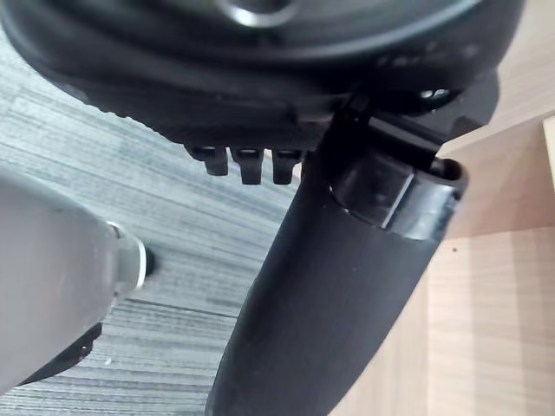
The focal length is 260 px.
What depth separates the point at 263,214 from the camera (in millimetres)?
601

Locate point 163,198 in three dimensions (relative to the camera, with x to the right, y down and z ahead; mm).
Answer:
(-239, -44, 499)

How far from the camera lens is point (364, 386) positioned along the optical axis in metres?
0.574

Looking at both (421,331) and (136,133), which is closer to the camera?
(136,133)

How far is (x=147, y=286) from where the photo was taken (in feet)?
1.507

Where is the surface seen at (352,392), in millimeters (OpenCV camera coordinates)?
(137, 362, 554)

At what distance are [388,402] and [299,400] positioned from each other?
2.262ft

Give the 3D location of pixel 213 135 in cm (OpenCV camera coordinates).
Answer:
(-2.3, -2.7, 8.1)

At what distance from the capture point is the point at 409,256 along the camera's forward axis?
48 millimetres

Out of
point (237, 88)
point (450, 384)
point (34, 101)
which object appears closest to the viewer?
point (237, 88)

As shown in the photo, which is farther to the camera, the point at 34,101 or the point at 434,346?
the point at 434,346

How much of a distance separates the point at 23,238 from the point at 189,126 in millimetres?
84

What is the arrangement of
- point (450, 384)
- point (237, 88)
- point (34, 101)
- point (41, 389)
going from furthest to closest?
point (450, 384) → point (34, 101) → point (41, 389) → point (237, 88)

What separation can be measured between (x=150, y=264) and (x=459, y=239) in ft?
2.474

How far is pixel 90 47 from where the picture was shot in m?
0.038

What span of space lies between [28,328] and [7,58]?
1.897 ft

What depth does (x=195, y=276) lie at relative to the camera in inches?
19.74

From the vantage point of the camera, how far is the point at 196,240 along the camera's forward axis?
51.5 cm

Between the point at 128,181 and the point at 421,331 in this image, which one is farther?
the point at 421,331

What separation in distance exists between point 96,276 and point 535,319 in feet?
2.449

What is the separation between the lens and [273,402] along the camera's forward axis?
6.4 cm

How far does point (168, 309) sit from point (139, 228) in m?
0.156

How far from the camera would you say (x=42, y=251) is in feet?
0.354
